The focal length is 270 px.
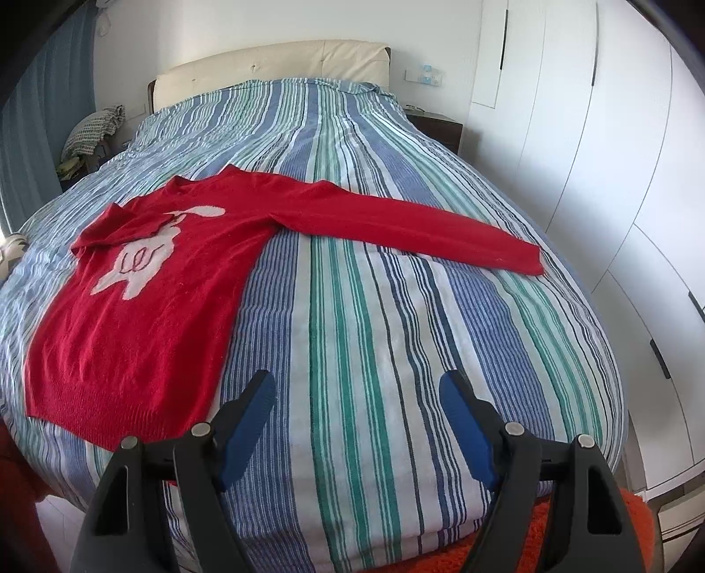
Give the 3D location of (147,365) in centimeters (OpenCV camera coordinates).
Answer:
(-17.2, 5.1, 17.3)

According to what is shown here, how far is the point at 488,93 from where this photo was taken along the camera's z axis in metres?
1.189

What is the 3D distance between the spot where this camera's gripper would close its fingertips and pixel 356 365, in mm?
73

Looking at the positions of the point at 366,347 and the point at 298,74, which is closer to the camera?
the point at 366,347

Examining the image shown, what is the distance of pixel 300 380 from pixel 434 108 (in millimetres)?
2040

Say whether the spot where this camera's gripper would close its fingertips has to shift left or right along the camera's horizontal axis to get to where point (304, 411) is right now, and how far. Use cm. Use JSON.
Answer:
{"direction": "left", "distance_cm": 3.6}

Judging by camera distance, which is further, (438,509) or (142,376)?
(142,376)

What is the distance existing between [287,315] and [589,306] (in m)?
0.365

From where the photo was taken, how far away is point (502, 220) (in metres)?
0.360

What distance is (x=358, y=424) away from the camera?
0.172 metres

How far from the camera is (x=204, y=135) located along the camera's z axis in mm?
915

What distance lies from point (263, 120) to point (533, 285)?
4.195 feet

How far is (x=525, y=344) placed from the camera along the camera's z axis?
0.714 ft

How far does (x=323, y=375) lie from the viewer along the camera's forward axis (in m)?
0.195

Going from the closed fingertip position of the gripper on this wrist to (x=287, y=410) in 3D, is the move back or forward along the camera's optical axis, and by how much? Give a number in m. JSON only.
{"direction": "forward", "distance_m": 0.047}

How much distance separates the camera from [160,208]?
366mm

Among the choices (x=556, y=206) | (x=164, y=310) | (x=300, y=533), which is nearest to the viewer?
(x=300, y=533)

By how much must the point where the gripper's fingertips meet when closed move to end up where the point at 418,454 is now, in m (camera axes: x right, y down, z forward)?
(0.041, 0.063, 0.028)

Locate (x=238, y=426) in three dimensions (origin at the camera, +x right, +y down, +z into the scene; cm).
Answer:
(-3.7, 3.9, 7.4)

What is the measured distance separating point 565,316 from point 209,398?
1.152 ft

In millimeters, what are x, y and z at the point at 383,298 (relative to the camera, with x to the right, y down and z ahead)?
(25, -5, 249)

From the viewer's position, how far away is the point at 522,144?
3.423 feet

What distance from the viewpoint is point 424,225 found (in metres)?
0.327

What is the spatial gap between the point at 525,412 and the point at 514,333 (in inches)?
3.17

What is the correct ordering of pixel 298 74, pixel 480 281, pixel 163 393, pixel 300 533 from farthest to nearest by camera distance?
1. pixel 298 74
2. pixel 480 281
3. pixel 163 393
4. pixel 300 533

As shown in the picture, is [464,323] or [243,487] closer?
[243,487]

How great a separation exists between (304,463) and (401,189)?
1.288ft
